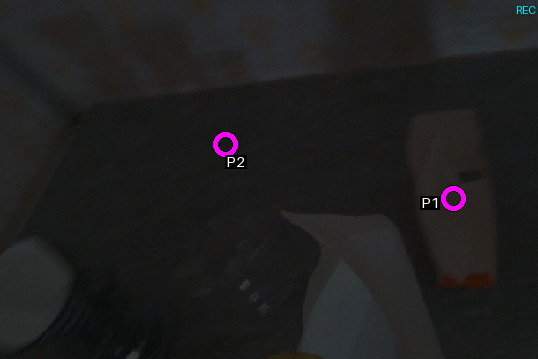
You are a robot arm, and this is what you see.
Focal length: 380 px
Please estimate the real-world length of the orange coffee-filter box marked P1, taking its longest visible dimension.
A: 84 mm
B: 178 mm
B
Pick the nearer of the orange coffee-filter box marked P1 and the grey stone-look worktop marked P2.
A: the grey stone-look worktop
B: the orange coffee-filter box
B
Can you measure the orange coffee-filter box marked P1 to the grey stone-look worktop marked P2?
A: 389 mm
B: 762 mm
A
